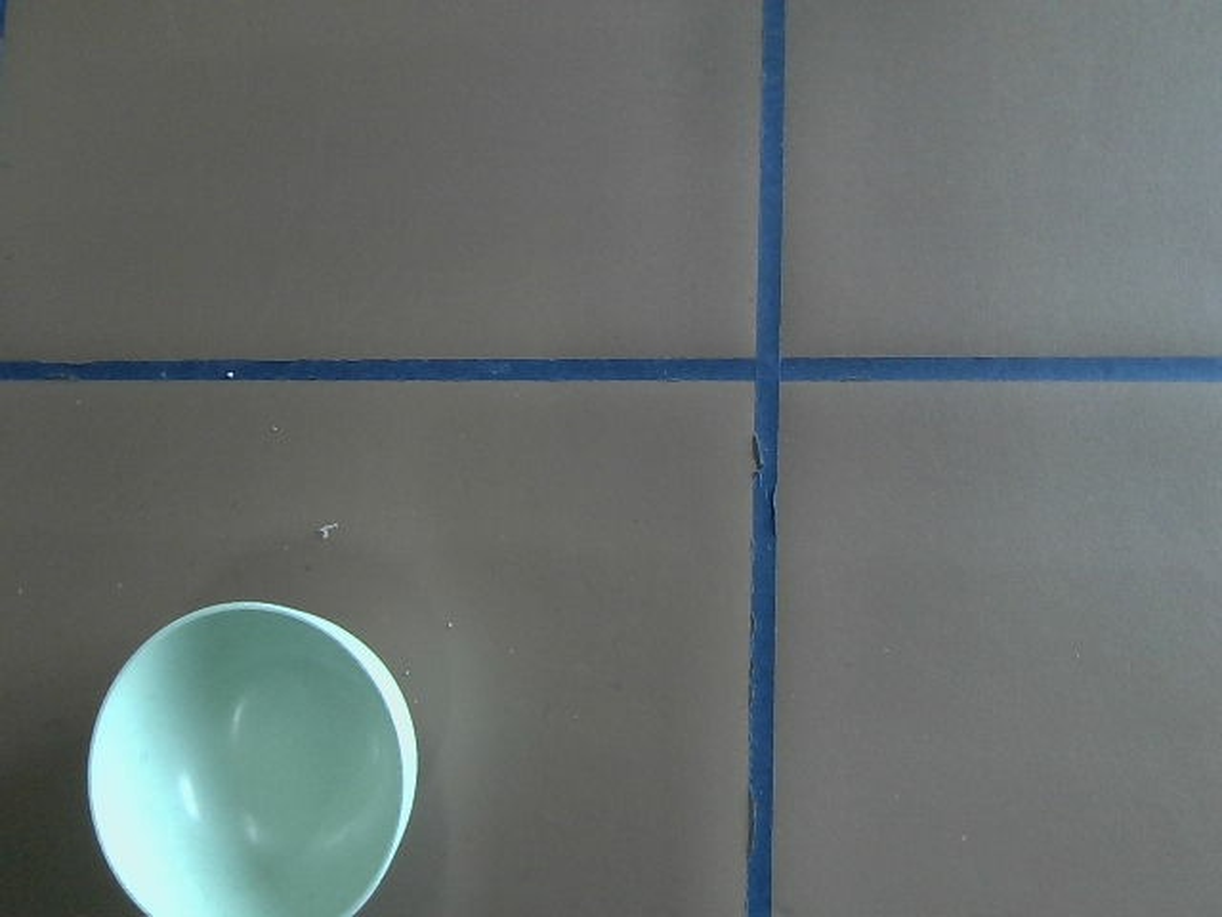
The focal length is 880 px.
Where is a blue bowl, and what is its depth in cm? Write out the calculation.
Position in the image: (252, 753)
Opposite edges: (90, 759), (415, 759)
Apparent size = 415 - 90 = 325 px
Actual size ≈ 13.6 cm
Distance from the camera = focal length · actual size / apparent size = 880 · 13.6 / 325 = 36.8 cm
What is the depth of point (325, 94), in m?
0.425
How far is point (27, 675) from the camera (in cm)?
42.7
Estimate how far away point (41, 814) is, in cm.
42.1
